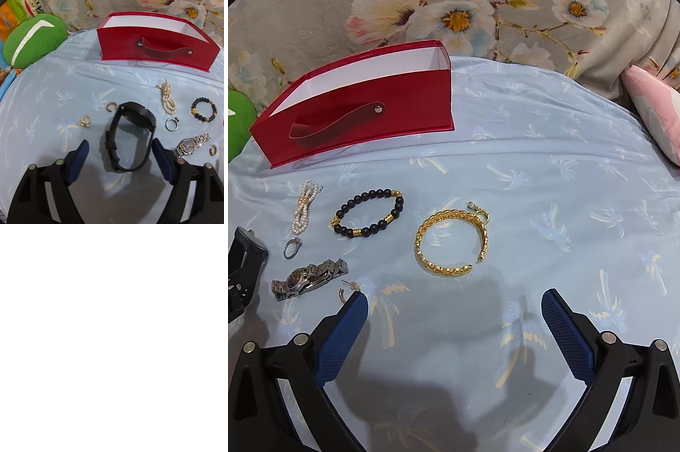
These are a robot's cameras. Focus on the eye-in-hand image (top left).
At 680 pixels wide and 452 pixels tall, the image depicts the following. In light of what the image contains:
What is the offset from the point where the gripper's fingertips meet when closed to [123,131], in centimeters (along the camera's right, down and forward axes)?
(0.7, -0.7, 1.6)

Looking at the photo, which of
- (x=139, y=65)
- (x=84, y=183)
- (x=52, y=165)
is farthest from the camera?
(x=139, y=65)

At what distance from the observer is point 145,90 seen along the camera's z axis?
182mm

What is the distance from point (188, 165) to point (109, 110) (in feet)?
0.436

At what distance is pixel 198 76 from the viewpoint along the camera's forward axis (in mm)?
193

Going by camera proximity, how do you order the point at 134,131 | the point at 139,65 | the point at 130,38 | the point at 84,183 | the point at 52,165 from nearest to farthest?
the point at 52,165, the point at 84,183, the point at 134,131, the point at 130,38, the point at 139,65

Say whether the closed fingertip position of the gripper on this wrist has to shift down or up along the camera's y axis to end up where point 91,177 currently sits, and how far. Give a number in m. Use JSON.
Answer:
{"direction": "down", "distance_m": 0.050}

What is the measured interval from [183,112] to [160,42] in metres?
0.164

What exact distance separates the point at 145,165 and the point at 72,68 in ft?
0.877

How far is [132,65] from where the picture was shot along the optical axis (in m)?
0.232

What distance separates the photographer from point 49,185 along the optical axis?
10.9 cm

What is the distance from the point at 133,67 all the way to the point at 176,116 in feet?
0.452

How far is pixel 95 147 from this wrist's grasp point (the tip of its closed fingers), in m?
0.036

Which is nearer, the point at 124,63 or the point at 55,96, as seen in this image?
the point at 55,96

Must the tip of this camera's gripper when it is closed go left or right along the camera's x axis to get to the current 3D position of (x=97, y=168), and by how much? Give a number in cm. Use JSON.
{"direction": "left", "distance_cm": 2.8}

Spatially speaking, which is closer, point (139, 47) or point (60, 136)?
point (60, 136)

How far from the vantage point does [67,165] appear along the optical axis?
0.070 meters

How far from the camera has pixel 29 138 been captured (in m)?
0.156

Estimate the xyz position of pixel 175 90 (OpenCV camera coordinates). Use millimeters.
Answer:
(123, -42, 176)

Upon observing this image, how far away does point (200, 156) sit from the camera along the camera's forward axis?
106 millimetres

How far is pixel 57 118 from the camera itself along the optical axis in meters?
0.172

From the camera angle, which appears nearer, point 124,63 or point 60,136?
point 60,136

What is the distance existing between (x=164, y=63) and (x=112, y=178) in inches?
10.72

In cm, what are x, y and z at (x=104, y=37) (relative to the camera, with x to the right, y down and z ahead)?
(-2.1, -17.0, 20.1)

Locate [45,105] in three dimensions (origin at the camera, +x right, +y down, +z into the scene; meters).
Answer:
(-0.143, -0.014, 0.193)

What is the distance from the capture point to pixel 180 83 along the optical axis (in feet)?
0.604

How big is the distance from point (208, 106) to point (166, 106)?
0.105 meters
